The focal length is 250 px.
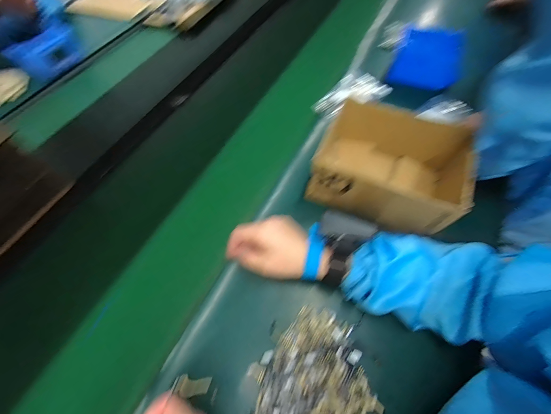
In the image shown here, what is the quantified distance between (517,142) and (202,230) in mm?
459

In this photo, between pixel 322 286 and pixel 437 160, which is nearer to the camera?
pixel 322 286

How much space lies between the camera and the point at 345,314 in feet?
1.129

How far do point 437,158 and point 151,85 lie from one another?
698mm

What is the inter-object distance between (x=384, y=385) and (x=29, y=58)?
0.983 metres

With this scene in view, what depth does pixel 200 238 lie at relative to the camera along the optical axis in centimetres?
42.9

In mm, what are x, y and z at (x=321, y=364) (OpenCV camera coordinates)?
(56, 189, 304)

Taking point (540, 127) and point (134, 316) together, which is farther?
point (134, 316)

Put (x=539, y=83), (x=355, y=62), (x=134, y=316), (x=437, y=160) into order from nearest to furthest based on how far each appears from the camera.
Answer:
(x=539, y=83) < (x=134, y=316) < (x=437, y=160) < (x=355, y=62)

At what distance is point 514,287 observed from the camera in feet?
0.781

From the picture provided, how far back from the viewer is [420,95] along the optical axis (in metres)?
0.581

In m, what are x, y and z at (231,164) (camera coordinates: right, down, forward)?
(-0.082, -0.079, 0.468)

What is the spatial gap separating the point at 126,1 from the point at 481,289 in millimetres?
1244

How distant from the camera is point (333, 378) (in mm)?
297

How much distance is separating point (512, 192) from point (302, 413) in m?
0.434

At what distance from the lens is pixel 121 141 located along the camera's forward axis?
50.8 centimetres

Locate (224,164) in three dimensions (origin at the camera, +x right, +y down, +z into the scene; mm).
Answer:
(-94, -79, 467)

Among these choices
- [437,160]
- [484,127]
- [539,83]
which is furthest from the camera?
[437,160]

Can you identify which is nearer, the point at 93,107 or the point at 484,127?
the point at 484,127

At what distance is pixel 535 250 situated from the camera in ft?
0.873

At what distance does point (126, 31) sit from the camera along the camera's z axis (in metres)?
0.773

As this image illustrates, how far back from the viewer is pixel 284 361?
31.6 centimetres

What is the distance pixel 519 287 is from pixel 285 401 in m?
0.269
